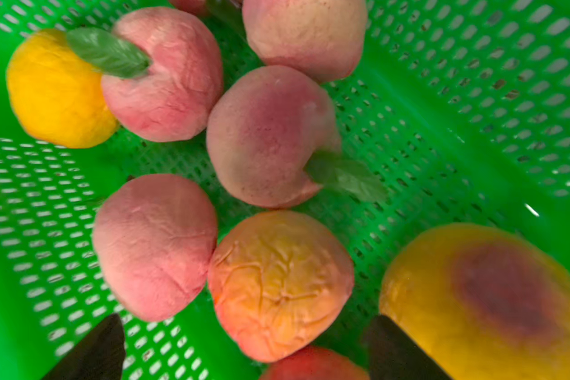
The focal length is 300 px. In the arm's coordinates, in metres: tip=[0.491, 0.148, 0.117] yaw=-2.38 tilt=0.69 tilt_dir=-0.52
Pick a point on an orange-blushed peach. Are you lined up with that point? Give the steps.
Orange-blushed peach: pixel (279, 283)
Spot straight below the gripper: (267, 306)
Offset right in the image: about 0.005 m
Offset up in the image: about 0.008 m
Image right, in the arm's axes = (cos(yaw), sin(yaw)) = (cos(-2.38), sin(-2.38)) = (-0.724, -0.690)
Image up, in the arm's axes = (-sin(yaw), cos(yaw)) = (0.690, -0.724)
Move = offset right * image right + offset up * image up = 0.005 * (-0.724, -0.690) + 0.008 * (0.690, -0.724) = (0.002, -0.009) m
Target = tip + move = (0.491, 0.148) + (0.002, -0.009) = (0.493, 0.139) m
Length of the move = sqrt(0.002^2 + (-0.009)^2) = 0.009 m
Lined up (within 0.02 m)? 0.009 < 0.02, so yes
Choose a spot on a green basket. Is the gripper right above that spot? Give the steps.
Green basket: pixel (532, 11)
Spot straight below the gripper: (267, 306)
Offset right in the image: about 0.105 m
Offset up in the image: about 0.107 m
Image right, in the arm's axes = (cos(yaw), sin(yaw)) = (cos(-2.38), sin(-2.38)) = (-0.724, -0.690)
Image up, in the arm's axes = (-sin(yaw), cos(yaw)) = (0.690, -0.724)
Move = offset right * image right + offset up * image up = 0.105 * (-0.724, -0.690) + 0.107 * (0.690, -0.724) = (-0.002, -0.150) m
Target = tip + move = (0.491, 0.148) + (-0.002, -0.150) = (0.489, -0.002) m
Length of the move = sqrt((-0.002)^2 + (-0.150)^2) = 0.150 m
Lined up (within 0.02 m)? 0.150 >= 0.02, so no
